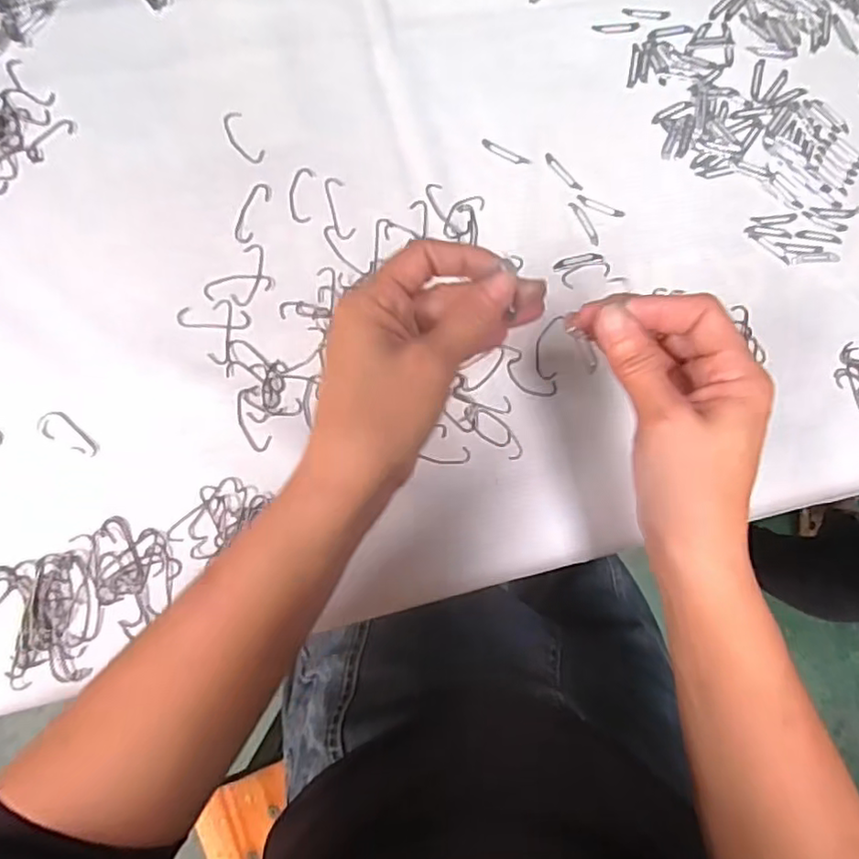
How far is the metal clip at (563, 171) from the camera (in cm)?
43.0
